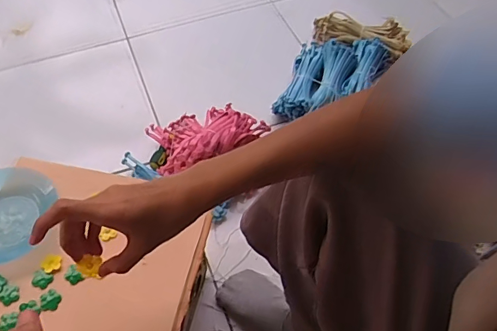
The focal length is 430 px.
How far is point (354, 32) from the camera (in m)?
0.979
